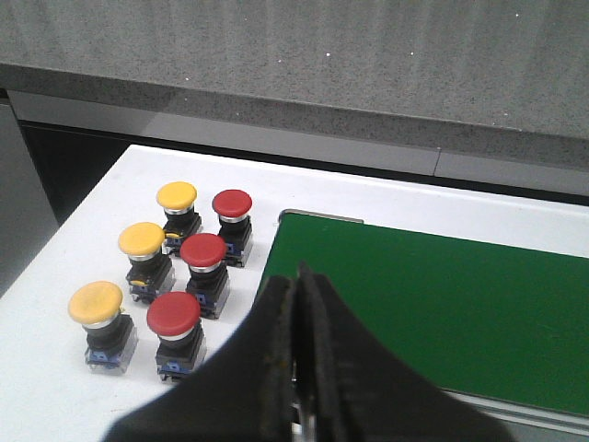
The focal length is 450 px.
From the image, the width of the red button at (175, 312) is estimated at 38 millimetres.
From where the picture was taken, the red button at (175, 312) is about 336 millimetres away.
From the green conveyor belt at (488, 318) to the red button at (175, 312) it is 236 millimetres.
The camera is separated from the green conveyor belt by 345 millimetres.
